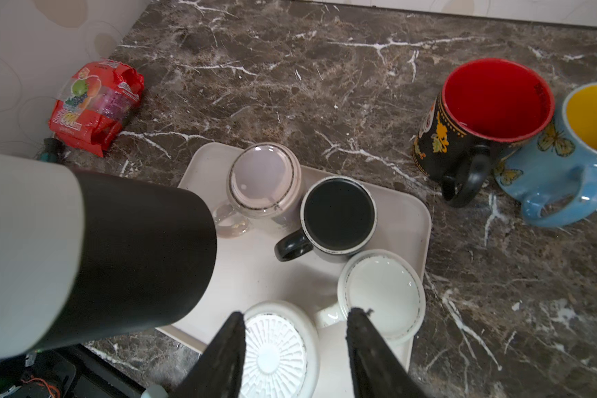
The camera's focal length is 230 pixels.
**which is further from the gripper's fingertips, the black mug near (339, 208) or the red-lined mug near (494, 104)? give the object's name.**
The red-lined mug.

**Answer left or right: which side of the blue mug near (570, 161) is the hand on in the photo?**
Left.

